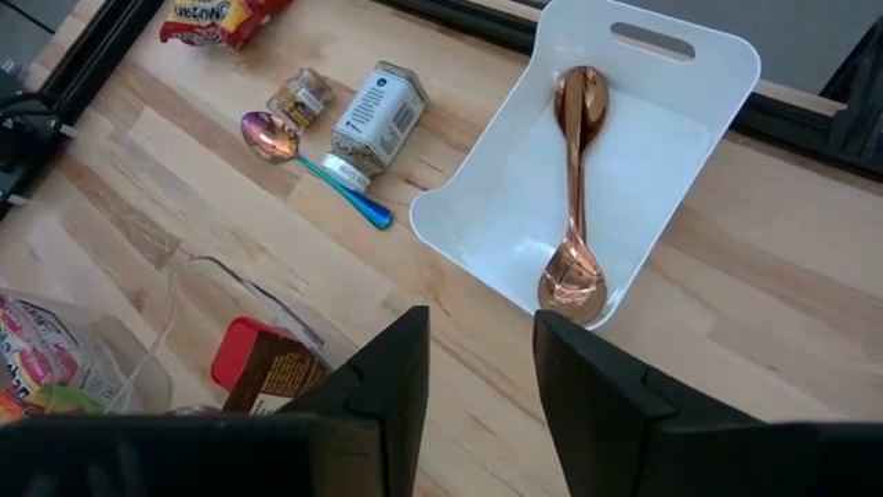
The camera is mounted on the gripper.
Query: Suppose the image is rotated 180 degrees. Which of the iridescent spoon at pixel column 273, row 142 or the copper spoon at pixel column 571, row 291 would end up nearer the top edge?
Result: the copper spoon
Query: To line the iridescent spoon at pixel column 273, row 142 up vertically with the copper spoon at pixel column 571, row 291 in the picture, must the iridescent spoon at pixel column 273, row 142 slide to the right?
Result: yes
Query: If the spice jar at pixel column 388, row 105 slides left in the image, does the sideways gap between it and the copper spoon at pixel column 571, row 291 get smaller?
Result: no
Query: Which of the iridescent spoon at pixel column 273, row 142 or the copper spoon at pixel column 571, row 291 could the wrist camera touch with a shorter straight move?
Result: the copper spoon
